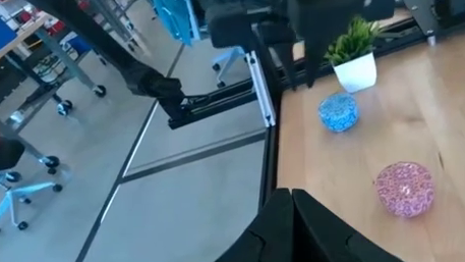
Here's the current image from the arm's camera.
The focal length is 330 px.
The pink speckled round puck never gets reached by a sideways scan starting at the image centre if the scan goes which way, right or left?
left
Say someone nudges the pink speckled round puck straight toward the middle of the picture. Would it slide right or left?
left
